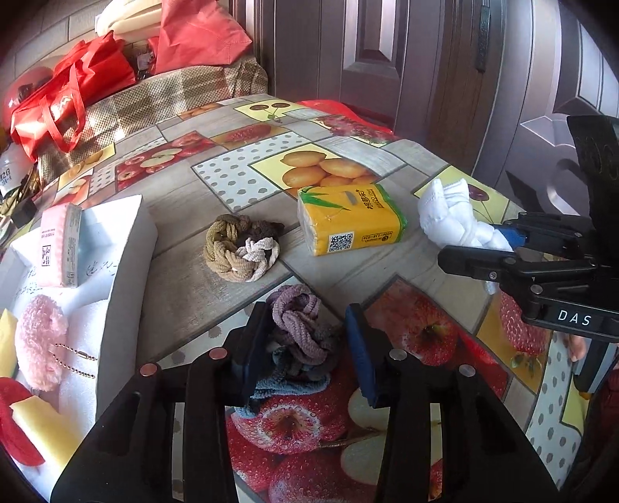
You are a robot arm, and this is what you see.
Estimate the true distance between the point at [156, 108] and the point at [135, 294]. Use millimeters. about 622 millimeters
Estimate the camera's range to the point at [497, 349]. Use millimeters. about 117 millimeters
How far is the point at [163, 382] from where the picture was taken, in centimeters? about 6.4 centimeters
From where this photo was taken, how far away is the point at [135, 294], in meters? about 0.125 meters
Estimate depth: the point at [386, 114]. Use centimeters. about 57.4 centimeters
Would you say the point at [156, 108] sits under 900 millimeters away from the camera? yes
